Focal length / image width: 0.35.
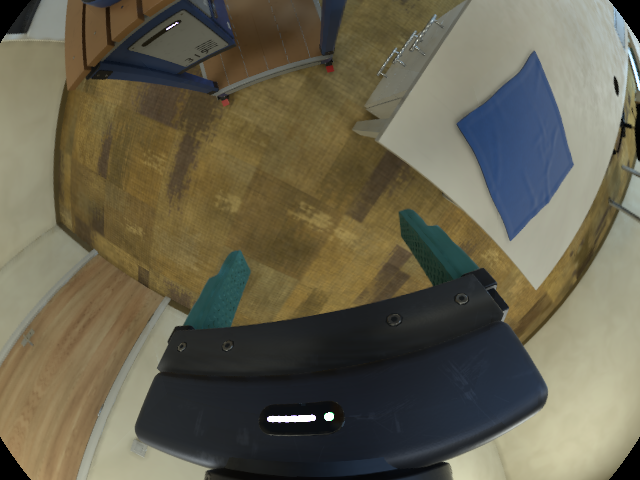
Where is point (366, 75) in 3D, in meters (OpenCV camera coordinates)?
(0.217, -0.768, 0.849)

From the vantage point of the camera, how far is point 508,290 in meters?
1.54

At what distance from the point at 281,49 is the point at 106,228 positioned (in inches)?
67.00

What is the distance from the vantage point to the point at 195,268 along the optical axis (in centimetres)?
134.7

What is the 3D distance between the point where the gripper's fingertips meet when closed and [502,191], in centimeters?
44.2

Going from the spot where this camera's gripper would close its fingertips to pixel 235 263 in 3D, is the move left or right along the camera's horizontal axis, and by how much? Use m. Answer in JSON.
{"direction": "left", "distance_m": 0.056}

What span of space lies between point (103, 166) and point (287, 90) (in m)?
1.32

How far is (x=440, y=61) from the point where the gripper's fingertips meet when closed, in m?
0.37

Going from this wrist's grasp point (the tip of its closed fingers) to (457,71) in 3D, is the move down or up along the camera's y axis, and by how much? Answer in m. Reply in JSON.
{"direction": "up", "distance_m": 0.288}

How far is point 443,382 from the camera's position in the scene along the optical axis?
36 mm

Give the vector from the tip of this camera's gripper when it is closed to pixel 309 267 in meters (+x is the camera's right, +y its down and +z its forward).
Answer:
(-0.063, 0.162, 1.195)

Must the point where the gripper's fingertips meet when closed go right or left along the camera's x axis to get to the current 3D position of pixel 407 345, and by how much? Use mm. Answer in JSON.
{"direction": "right", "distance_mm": 21}

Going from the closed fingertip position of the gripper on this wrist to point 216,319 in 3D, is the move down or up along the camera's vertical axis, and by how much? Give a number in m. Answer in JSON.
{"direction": "down", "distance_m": 0.039}

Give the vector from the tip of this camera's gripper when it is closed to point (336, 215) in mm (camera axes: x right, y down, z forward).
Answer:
(87, -132, 1039)

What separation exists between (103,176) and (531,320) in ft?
14.84

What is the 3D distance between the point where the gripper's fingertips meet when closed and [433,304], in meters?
0.10

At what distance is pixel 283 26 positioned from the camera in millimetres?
612

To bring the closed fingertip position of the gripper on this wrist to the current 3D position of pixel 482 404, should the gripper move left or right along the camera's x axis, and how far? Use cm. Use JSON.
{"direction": "right", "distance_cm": 3.2}

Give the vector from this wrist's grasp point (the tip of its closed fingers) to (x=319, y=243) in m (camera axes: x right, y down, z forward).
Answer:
(-0.003, 0.017, 1.118)

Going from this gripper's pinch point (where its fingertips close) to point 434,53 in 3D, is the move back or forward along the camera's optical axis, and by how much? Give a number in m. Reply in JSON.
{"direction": "forward", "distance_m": 0.099}
